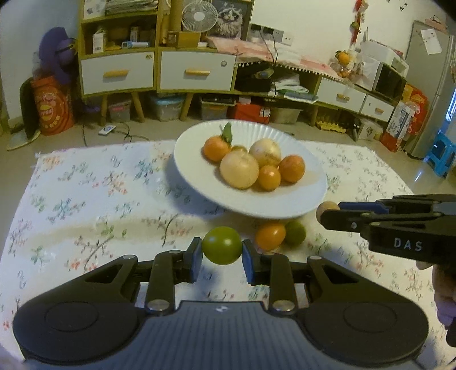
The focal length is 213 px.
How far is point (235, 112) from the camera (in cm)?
111.5
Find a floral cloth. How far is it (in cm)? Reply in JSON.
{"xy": [85, 199], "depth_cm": 22.5}
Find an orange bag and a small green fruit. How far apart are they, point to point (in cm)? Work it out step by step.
Orange bag: at (52, 105), depth ≈ 78.8 cm
Small green fruit: at (222, 245), depth ≈ 14.1 cm
Offset in the image plane ≈ 103.5 cm
Depth offset = 78.8 - 14.1 = 64.7 cm
Total distance = √(offset in the image plane² + depth offset²) = √(103.5² + 64.7²) = 122.1 cm
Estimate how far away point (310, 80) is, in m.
1.083
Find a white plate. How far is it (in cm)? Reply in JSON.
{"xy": [196, 182], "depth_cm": 23.0}
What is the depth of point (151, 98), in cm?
100.8
